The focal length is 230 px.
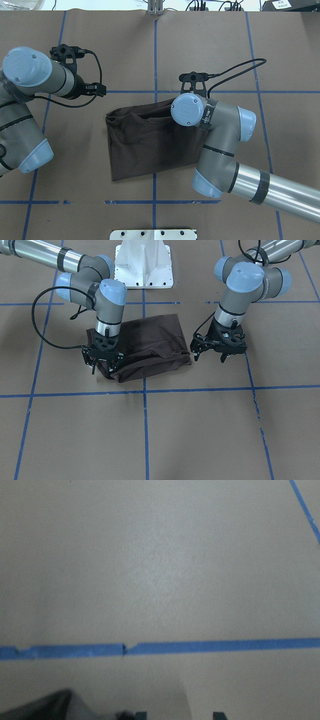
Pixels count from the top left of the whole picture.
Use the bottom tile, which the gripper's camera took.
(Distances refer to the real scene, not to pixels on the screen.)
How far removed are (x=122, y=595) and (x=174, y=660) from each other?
0.242ft

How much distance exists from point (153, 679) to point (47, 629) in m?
0.092

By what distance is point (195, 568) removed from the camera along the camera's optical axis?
243 mm

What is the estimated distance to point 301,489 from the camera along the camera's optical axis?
0.365 metres

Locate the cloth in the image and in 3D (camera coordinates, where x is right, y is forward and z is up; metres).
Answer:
[40,708], at (-0.077, 0.148, -0.070)

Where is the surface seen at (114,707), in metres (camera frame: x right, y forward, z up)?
(-0.033, 0.168, -0.079)

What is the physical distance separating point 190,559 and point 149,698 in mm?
144

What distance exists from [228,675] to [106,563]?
0.491ft

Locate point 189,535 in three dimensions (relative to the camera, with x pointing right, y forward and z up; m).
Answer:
(0.033, 0.262, 0.072)

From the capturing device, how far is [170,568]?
23.5 cm

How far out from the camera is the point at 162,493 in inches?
11.12

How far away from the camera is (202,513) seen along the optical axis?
0.931 ft

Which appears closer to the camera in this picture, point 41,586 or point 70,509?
point 41,586

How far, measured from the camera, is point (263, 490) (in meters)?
0.338

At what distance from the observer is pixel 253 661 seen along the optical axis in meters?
0.211

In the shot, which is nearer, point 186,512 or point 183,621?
point 183,621

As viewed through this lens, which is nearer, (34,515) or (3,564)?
(3,564)

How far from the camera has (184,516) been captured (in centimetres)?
27.4
